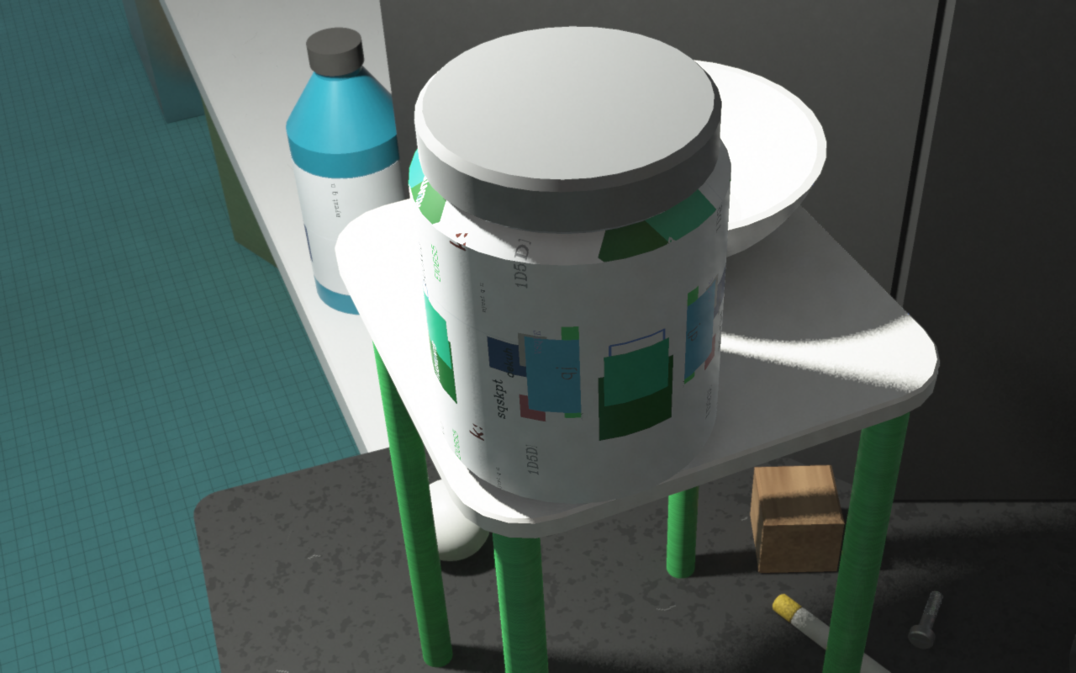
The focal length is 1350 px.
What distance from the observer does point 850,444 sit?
2.221 feet

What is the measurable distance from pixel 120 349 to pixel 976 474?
63.53 inches

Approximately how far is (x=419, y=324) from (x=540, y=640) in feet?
0.345

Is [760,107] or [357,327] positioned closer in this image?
[760,107]

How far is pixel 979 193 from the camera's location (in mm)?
558

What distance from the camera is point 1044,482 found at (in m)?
0.668

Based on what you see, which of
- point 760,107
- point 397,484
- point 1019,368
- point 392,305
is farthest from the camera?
point 1019,368

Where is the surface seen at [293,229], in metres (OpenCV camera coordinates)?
(-0.160, -0.070, 0.884)

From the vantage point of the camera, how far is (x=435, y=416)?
0.397m

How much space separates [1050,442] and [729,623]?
0.586 ft

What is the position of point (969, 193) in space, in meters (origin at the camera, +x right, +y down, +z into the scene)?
(0.178, -0.059, 0.558)

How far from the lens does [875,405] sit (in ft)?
1.289

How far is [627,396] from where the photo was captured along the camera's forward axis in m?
0.338

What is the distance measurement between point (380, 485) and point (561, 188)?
0.430 meters

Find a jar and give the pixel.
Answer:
(572, 259)

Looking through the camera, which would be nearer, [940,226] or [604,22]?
[940,226]

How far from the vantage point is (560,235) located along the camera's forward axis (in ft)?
1.014

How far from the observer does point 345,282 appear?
455mm

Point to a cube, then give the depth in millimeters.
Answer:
(796, 519), 628 millimeters
